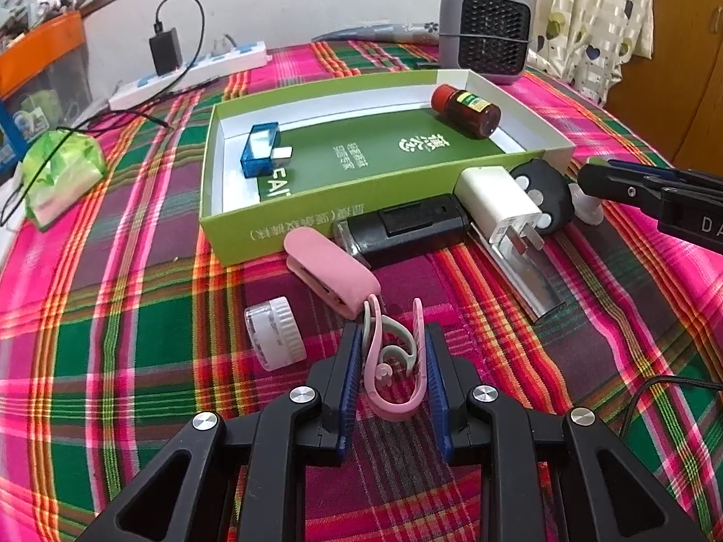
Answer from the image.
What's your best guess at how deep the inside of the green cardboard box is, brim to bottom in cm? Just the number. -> 3.4
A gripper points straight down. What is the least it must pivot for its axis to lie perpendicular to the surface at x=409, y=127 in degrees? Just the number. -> 0
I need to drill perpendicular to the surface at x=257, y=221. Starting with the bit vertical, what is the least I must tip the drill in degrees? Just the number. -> 86
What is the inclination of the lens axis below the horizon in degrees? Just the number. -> 54
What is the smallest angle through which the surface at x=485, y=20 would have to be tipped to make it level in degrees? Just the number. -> 84
